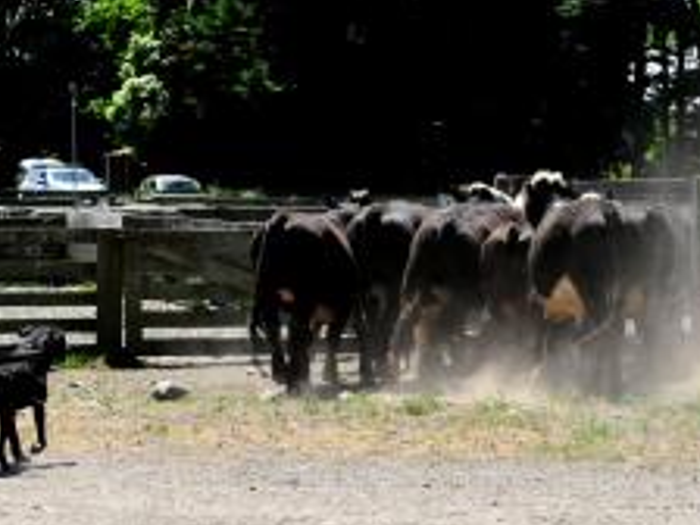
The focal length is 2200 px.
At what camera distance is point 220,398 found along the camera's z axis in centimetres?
1418

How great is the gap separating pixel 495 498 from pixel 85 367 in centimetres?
865

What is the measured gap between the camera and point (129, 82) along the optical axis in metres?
59.5

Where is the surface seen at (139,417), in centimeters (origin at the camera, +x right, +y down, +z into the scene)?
(-124, 91, 1304)

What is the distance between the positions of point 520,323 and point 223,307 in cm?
375

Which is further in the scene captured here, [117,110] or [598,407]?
[117,110]

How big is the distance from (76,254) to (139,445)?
8.57 metres

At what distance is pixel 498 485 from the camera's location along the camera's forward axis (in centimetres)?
963

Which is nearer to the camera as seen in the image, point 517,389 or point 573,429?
point 573,429

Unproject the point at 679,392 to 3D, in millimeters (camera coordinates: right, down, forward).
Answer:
(2159, 850, 14364)

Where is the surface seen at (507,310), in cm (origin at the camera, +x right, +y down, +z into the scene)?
(111, 34, 1543)

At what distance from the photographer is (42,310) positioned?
2041 cm

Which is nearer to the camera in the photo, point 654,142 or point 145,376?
point 145,376

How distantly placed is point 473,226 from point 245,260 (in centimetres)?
344

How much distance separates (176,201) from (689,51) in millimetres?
24056

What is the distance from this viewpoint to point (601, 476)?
32.5ft

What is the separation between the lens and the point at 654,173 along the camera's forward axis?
53.1 meters

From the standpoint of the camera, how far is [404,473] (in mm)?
10116

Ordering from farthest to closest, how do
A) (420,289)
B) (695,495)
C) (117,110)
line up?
1. (117,110)
2. (420,289)
3. (695,495)

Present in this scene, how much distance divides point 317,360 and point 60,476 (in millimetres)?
7996

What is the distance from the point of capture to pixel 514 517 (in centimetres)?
872

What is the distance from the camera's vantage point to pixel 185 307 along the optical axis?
19583mm

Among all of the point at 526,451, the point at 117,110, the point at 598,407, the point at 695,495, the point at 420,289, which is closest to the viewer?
the point at 695,495
